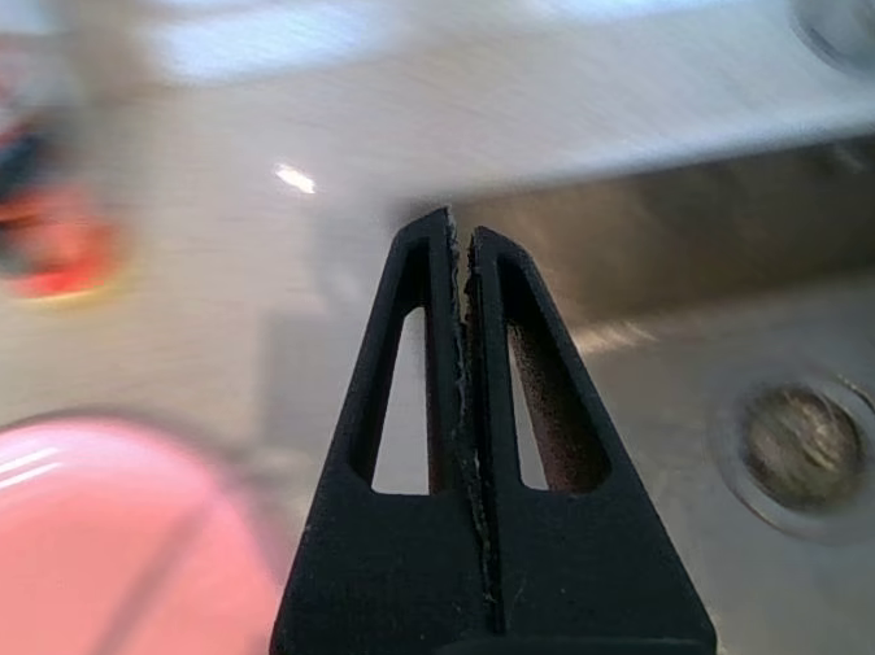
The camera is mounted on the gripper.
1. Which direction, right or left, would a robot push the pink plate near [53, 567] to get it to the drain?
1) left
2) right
2
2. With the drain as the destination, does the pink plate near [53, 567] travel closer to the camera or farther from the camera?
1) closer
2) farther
2
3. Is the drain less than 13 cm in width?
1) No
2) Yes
2
